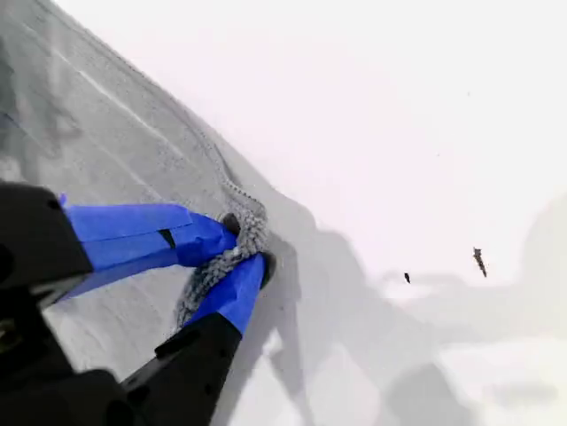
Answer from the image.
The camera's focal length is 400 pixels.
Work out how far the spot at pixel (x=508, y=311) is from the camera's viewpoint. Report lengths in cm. 13.2 centimetres
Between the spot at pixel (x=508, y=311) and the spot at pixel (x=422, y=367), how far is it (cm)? 3.7 centimetres
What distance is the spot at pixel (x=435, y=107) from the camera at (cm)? 13.3 centimetres
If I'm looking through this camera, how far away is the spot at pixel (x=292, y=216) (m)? 0.164 metres
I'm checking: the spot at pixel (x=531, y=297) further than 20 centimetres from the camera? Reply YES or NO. NO
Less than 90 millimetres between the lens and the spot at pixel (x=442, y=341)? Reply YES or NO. NO
